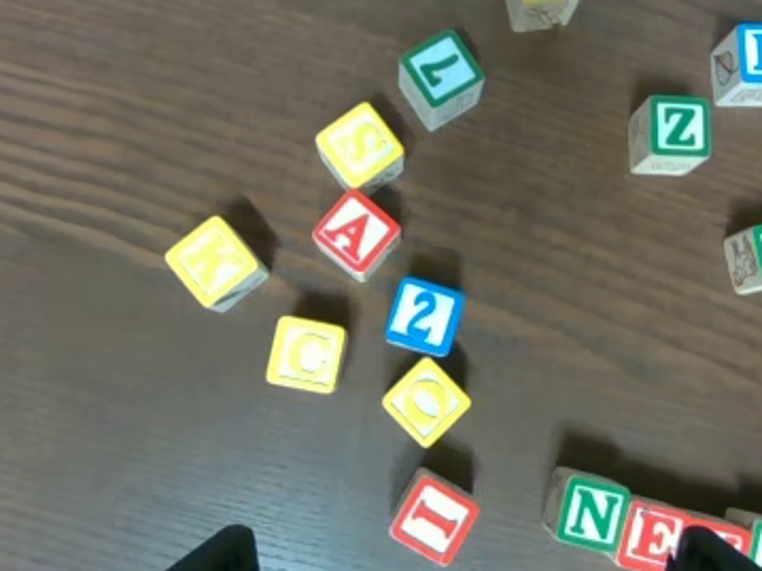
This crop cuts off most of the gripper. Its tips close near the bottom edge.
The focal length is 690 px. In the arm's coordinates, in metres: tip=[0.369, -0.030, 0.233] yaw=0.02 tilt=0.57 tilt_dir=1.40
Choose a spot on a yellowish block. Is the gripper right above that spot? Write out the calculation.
Yellowish block: pixel (215, 266)
Going straight down, the gripper lands at: (398, 443)
Gap right in the image ≈ -0.081 m
Gap up in the image ≈ 0.080 m
Image right, in the arm's axes = (cos(yaw), sin(yaw)) = (cos(0.02), sin(0.02)) = (1.000, 0.020)
Image up, in the arm's axes = (-sin(yaw), cos(yaw)) = (-0.020, 1.000)
Move = gap right · image right + gap up · image up = -0.081 · (1.000, 0.020) + 0.080 · (-0.020, 1.000) = (-0.083, 0.078) m
New position = tip + move = (0.369, -0.030) + (-0.083, 0.078) = (0.286, 0.048) m
Distance to move = √((-0.083)² + 0.078²) = 0.114 m
Lined up (within 0.02 m)? 0.114 ≥ 0.02, so no
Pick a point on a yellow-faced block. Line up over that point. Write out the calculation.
Yellow-faced block: pixel (427, 404)
Going straight down, the gripper lands at: (398, 443)
Gap right in the image ≈ 0.012 m
Gap up in the image ≈ 0.020 m
Image right, in the arm's axes = (cos(yaw), sin(yaw)) = (cos(0.02), sin(0.02)) = (1.000, 0.020)
Image up, in the arm's axes = (-sin(yaw), cos(yaw)) = (-0.020, 1.000)
Move = gap right · image right + gap up · image up = 0.012 · (1.000, 0.020) + 0.020 · (-0.020, 1.000) = (0.012, 0.020) m
New position = tip + move = (0.369, -0.030) + (0.012, 0.020) = (0.381, -0.010) m
Distance to move = √(0.012² + 0.020²) = 0.023 m
Lined up already (within 0.02 m)? 0.023 ≥ 0.02, so no
